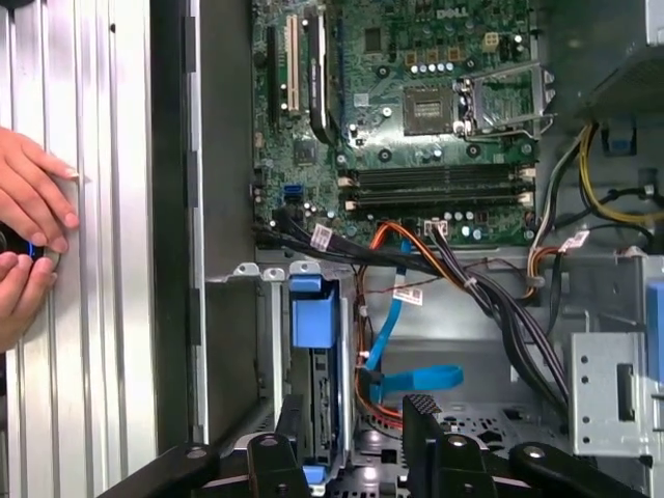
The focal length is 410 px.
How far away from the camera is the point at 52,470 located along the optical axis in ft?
1.420

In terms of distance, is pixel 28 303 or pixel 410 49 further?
pixel 28 303

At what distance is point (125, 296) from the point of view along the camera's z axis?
42.4 centimetres

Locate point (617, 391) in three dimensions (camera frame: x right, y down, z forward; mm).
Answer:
(142, 68, 201)

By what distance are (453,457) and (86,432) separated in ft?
1.494

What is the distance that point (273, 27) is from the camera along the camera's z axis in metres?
0.372

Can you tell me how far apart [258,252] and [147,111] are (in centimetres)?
19.4

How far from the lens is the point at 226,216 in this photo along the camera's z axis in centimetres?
31.4

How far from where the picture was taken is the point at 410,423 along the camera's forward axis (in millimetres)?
138

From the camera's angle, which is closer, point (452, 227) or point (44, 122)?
point (452, 227)

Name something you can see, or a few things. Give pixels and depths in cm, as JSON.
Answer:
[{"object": "disk", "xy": [316, 399], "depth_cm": 23.4}]

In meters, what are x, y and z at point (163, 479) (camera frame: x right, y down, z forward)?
(-0.038, 0.051, 0.093)

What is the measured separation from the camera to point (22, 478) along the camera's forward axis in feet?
1.436

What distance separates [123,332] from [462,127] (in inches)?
15.17

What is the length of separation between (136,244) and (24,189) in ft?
0.389

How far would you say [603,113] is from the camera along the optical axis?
0.302 m

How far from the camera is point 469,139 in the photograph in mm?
352

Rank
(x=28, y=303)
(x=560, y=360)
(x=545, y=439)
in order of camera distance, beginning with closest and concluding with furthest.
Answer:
(x=560, y=360), (x=545, y=439), (x=28, y=303)
